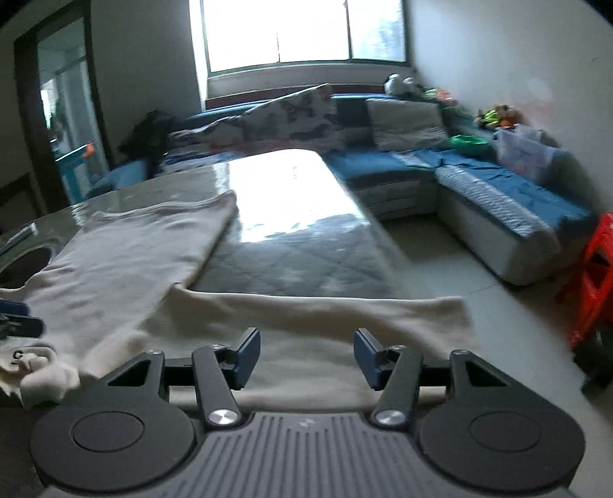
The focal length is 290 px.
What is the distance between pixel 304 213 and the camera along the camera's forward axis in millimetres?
339

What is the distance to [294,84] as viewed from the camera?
2211mm

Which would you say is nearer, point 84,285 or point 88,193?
point 84,285

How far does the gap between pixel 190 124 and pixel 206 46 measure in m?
1.11

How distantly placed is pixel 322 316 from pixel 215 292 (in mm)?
89

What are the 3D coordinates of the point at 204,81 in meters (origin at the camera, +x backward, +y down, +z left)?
(-1.872, -1.501, 0.844)

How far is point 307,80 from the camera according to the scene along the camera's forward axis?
7.254 ft

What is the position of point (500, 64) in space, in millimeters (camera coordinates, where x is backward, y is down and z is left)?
(-1265, -1414, -1368)

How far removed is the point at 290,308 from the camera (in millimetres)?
211

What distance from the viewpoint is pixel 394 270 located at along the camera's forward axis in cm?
24.1

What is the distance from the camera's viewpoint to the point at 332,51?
7.123 feet

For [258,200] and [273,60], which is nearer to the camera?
[258,200]

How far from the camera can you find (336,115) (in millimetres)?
1767

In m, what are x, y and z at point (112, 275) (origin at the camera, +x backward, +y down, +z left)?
(-0.265, 0.012, 0.218)

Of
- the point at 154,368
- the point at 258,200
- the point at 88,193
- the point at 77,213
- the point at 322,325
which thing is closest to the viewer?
the point at 154,368

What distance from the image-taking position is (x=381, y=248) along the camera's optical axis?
0.883 feet

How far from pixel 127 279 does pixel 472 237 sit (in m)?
1.44

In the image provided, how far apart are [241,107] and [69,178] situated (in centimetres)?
222.2

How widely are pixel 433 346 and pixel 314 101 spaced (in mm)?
1862

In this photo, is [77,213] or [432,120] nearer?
[77,213]

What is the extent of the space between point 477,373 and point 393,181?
1482 millimetres

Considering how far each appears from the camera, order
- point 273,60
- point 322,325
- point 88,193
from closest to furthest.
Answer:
1. point 322,325
2. point 88,193
3. point 273,60

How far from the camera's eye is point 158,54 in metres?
1.36
